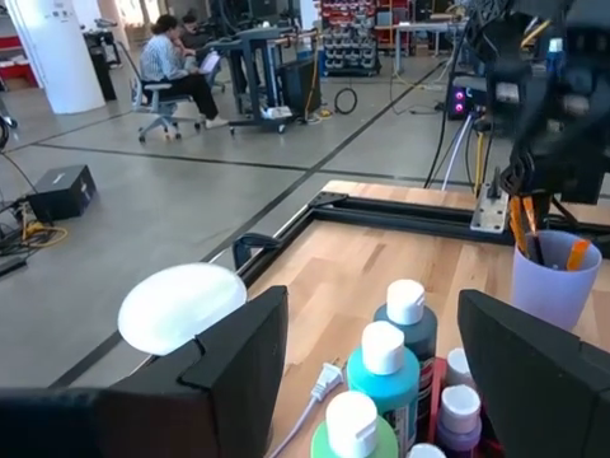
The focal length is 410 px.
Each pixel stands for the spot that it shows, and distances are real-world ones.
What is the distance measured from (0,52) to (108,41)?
138.5 cm

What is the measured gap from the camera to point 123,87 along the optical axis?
6313mm

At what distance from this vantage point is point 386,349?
0.830ft

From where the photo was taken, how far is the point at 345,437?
207 mm

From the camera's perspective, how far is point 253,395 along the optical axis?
0.258 ft

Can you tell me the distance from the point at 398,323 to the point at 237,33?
434.5cm

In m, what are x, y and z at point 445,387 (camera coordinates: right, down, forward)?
(0.113, 0.127, 0.321)

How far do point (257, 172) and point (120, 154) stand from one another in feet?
5.443

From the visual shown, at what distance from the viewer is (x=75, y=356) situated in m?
1.791

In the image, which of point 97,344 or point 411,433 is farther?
point 97,344

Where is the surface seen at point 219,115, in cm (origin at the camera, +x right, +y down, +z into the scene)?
(-97.4, -130.7, 482.5)

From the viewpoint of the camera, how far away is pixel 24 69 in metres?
5.904

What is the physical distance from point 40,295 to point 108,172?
183.8cm

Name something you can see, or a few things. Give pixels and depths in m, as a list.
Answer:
- teal bottle [380,373]: 0.258 m

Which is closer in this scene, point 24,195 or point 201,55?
point 24,195

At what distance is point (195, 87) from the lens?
4260 millimetres

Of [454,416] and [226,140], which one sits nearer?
[454,416]

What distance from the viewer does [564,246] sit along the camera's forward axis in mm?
395
